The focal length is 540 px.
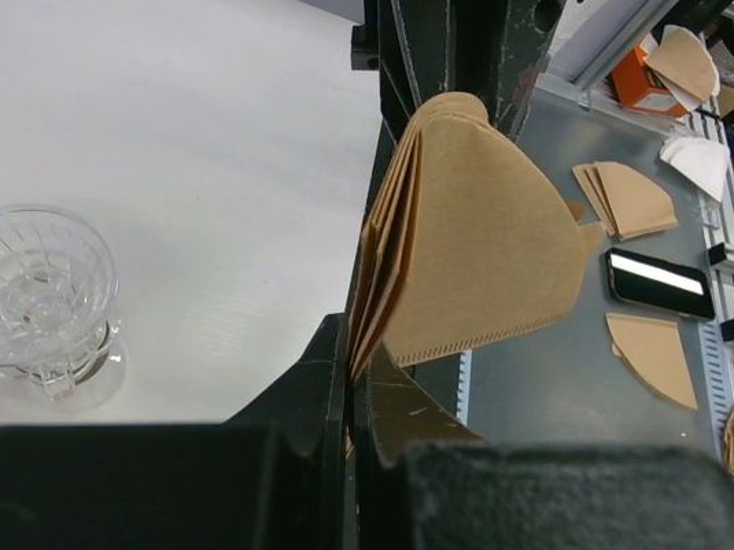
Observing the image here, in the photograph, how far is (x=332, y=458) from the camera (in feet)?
0.21

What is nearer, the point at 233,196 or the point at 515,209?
the point at 515,209

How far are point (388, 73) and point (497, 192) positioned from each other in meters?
0.08

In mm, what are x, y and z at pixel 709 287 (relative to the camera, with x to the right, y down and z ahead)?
(496, 18, 790)

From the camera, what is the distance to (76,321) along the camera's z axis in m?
0.33

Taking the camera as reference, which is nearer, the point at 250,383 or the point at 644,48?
the point at 250,383

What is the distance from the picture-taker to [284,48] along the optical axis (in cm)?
74.1

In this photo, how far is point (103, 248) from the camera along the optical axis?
0.34m

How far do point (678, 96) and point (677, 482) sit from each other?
102.8 centimetres

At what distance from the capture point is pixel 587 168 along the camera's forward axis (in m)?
0.81

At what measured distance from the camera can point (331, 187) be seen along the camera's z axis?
67.0 cm

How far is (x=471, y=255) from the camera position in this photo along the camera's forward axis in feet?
0.50

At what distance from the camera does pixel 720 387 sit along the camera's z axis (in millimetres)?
730

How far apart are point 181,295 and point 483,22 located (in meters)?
0.46

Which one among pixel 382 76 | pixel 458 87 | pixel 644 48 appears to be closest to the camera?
pixel 458 87

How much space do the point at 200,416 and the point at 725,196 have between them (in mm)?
895

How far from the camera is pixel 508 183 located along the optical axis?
0.484ft

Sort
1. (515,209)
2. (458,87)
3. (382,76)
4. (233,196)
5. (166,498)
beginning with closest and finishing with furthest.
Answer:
1. (166,498)
2. (515,209)
3. (458,87)
4. (382,76)
5. (233,196)

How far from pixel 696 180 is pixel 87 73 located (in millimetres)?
913

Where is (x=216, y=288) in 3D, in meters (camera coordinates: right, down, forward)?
(-0.162, 0.015, 0.569)

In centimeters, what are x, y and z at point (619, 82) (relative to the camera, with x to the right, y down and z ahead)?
(42.6, -32.5, 91.1)

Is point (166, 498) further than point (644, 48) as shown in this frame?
No

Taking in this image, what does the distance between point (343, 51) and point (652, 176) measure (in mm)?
529
